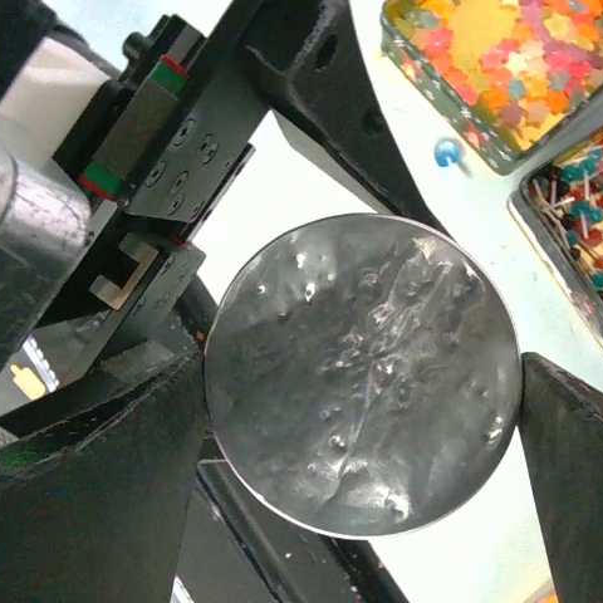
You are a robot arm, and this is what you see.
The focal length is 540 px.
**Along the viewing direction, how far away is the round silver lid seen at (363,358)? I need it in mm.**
approx. 130 millimetres

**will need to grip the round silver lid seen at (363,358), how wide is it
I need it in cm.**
approx. 7.5 centimetres

